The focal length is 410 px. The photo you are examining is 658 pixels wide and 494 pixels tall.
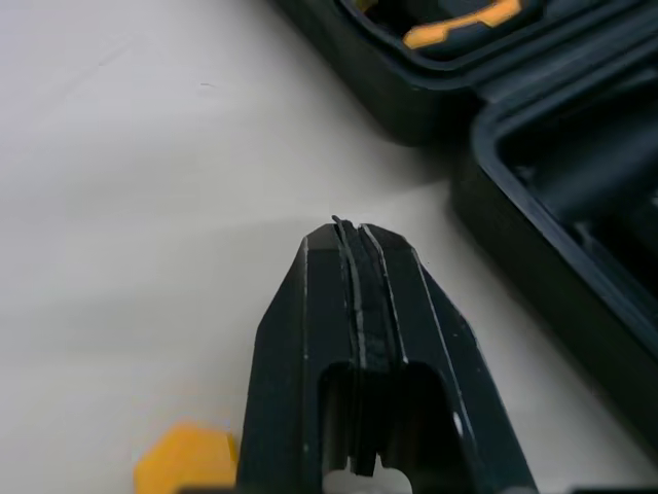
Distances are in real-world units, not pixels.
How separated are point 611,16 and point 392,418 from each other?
0.140 m

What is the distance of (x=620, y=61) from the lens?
0.378 feet

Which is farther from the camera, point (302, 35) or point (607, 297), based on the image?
point (302, 35)

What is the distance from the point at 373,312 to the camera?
62mm

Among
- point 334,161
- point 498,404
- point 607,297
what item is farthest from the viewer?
point 334,161

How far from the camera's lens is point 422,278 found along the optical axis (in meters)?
0.068

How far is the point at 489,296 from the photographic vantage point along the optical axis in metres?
0.105

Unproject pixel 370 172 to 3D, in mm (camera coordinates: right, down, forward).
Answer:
(12, -22, 121)

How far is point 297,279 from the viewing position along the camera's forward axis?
0.069 m

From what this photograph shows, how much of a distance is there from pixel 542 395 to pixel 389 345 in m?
0.059

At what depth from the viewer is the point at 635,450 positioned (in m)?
0.092

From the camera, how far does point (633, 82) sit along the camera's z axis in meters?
0.117

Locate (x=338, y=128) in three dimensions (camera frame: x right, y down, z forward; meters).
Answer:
(0.003, -0.038, 0.129)

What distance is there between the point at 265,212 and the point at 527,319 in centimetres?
7.8

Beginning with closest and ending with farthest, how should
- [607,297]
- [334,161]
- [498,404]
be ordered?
[498,404]
[607,297]
[334,161]

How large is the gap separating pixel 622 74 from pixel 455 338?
10.6 centimetres

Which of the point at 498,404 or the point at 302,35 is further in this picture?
the point at 302,35

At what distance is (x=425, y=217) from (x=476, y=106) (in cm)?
3.4

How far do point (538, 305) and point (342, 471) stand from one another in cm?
6.4

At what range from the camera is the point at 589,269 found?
0.087 meters

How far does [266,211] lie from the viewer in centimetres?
12.1

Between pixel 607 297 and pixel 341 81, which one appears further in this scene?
pixel 341 81

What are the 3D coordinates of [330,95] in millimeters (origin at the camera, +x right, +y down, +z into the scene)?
(0, -51, 136)
